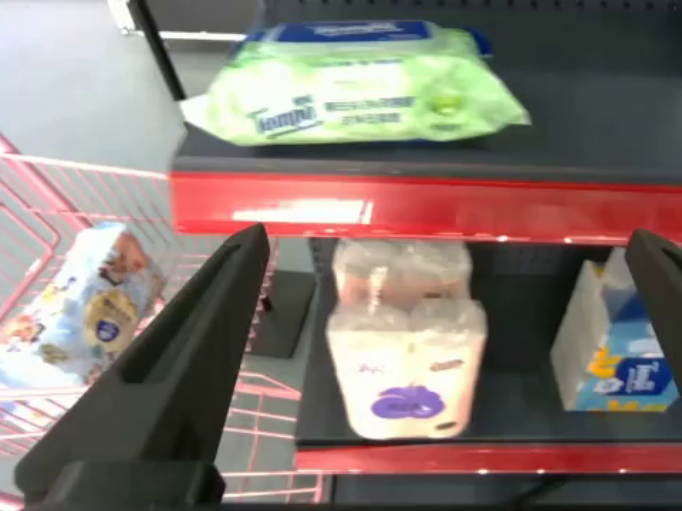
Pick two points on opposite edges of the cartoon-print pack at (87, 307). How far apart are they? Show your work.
Physical span ≈ 21.1 cm
Edges: (20, 387), (141, 244)
Apparent span = √((141 - 20)² + (387 - 244)²) = 187 px
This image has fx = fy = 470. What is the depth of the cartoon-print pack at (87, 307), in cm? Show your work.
Distance from the camera = focal length × physical span / apparent span = 470 × 21.1 / 187 = 53.0 cm
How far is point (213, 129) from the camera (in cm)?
26.9
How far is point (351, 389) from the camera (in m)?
0.500
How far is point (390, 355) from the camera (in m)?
0.463
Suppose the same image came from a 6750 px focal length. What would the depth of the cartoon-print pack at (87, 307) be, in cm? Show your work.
Distance from the camera = focal length × physical span / apparent span = 6750 × 21.1 / 187 = 761.6 cm
